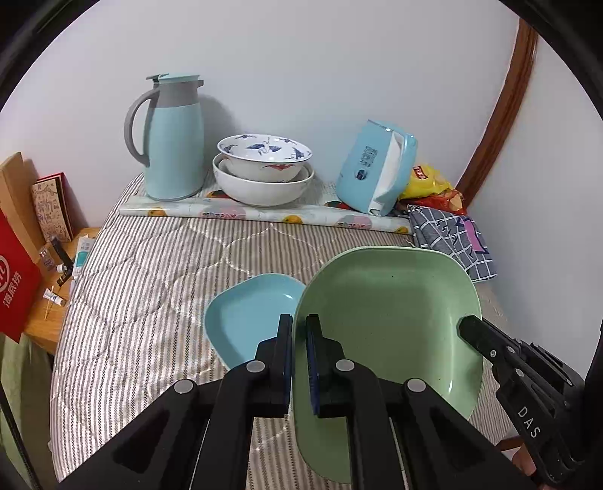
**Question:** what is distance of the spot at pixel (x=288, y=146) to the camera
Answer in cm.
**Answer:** 46 cm

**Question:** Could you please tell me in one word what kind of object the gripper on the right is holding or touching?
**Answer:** Dish

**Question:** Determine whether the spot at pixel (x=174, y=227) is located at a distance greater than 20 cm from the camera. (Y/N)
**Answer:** Y

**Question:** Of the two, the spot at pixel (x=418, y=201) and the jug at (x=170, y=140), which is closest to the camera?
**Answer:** The jug at (x=170, y=140)

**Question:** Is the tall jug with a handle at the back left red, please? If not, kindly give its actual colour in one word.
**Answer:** Blue

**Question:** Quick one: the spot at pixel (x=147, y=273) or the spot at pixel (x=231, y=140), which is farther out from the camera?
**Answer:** The spot at pixel (x=231, y=140)

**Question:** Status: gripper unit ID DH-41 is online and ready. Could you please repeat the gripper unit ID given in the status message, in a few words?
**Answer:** Unit ID DH-41

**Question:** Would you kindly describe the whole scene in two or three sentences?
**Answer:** A surface covered with a striped, quilted cloth holds a pale blue jug, stacked white bowls, a blue kettle-like item and some colourful packets along the back. Black gripper parts reach in from the front and right, near a large pale green dish and a light blue one. Plain pale walls stand behind, with a red bag and some small items on a wooden surface at the left.

